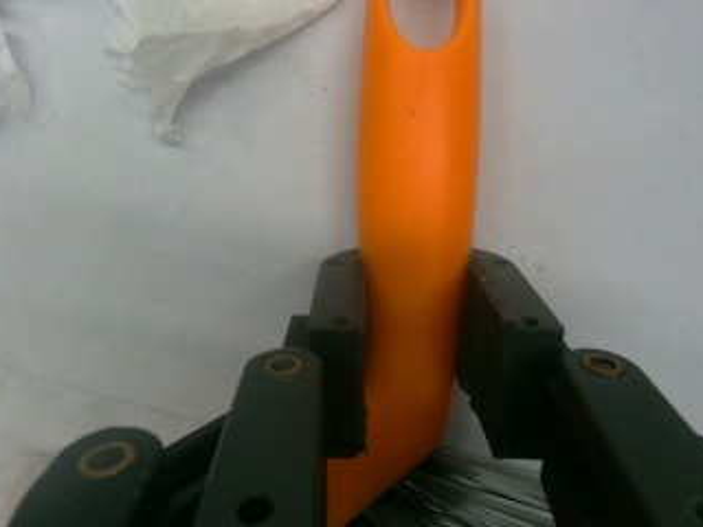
Operator: the camera and the hand brush seen at (416, 174) less than 20 centimetres apart? (yes/no)
Robot: Yes
Operator: Depth of pixel (271, 152) from the viewer, in centimetres?
Robot: 11.0 centimetres
Operator: What's the straight distance from pixel (607, 321) over to the hand brush seen at (416, 174), in centimetres?
Robot: 6.3 centimetres
Operator: Depth estimate for pixel (539, 418), please. I need it in centimetres.
Robot: 7.3 centimetres
Operator: Tell me which of pixel (433, 290) and pixel (150, 88) is more distant from the lens.
Robot: Pixel (150, 88)
